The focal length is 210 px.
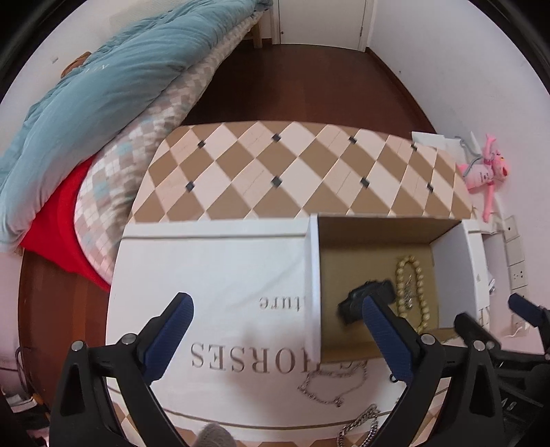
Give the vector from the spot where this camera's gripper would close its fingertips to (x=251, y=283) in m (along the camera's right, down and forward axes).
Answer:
(-0.028, 0.020, 0.096)

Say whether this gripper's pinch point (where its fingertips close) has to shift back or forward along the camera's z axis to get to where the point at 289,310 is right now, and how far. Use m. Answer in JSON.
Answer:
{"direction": "forward", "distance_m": 0.084}

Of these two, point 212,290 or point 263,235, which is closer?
point 212,290

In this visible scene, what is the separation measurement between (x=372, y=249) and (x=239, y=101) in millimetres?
1188

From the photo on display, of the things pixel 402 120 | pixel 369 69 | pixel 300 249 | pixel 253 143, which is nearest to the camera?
pixel 300 249

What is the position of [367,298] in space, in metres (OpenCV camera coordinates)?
(0.050, 0.036, 0.106)

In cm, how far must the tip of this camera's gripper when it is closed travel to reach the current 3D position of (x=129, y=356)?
9.5

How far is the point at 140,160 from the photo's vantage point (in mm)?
322

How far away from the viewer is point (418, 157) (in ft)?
0.950

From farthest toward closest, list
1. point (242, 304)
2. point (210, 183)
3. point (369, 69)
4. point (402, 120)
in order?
point (369, 69) → point (402, 120) → point (210, 183) → point (242, 304)

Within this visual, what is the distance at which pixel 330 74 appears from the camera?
1182 mm

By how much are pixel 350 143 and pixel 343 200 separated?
0.110 m

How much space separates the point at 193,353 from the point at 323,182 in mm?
268

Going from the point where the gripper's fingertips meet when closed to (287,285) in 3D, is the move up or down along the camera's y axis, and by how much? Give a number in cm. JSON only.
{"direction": "down", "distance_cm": 2.1}

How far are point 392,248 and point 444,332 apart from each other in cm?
12.5

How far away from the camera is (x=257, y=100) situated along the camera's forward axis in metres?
1.045

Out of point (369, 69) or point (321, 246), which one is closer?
point (321, 246)

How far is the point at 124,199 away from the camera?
295 millimetres

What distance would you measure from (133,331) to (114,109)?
377 mm

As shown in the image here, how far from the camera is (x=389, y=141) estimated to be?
0.990 feet

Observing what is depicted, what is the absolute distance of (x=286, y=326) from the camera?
8.19 inches

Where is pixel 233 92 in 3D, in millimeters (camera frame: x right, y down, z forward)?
(-270, -887, 1094)

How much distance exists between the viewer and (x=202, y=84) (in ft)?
1.509

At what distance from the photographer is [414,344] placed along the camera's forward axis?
0.204ft

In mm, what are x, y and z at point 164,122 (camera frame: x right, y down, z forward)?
(-245, -242, 364)

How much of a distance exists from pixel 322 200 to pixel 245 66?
64.65 inches

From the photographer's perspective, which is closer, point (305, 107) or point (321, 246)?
point (321, 246)
